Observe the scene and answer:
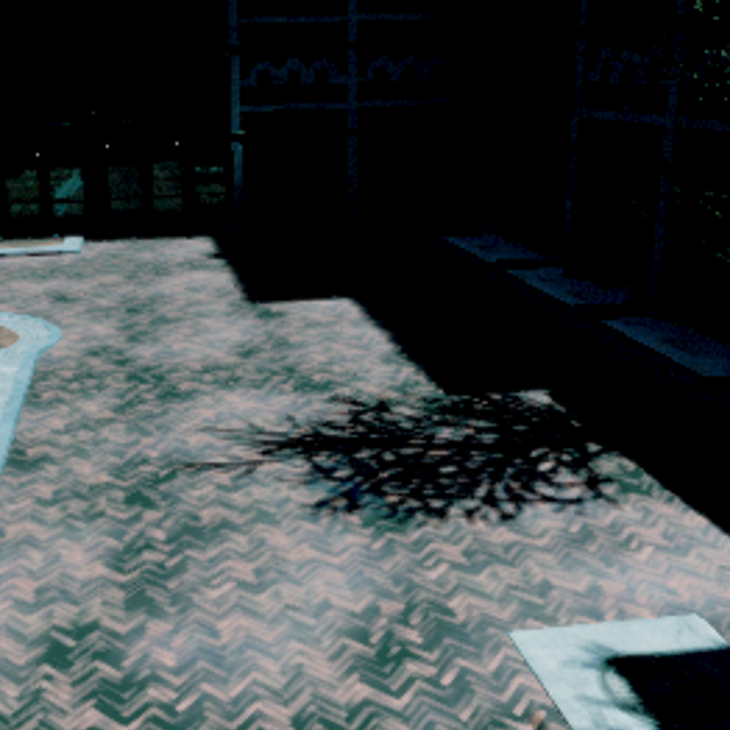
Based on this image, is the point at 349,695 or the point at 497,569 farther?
the point at 497,569

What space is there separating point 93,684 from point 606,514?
6.85 metres

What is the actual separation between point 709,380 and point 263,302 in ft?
33.3

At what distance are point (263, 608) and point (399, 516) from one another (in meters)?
2.69

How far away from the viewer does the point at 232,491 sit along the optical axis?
1231 cm

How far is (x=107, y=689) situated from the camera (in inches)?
329

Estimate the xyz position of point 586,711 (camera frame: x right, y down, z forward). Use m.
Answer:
(1.88, 3.08, 8.56)

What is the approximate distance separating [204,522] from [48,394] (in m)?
5.77

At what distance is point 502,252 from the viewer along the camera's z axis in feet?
89.4

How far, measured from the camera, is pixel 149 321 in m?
20.2

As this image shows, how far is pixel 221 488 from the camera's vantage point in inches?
487

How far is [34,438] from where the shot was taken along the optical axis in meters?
13.8

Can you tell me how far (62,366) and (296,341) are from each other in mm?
4931

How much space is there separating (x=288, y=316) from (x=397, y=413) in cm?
639

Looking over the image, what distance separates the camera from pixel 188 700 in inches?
326

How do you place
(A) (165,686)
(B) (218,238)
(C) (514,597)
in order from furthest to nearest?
(B) (218,238) > (C) (514,597) > (A) (165,686)

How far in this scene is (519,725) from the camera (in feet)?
27.3

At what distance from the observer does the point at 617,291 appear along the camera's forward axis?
2281 centimetres

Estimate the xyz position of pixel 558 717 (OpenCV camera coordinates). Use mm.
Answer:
(1628, 3118, 8475)

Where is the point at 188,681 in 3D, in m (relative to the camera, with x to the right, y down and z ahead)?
(-1.75, 3.03, 8.55)

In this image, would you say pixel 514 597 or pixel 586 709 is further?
pixel 514 597

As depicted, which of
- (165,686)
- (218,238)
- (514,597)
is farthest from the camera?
(218,238)
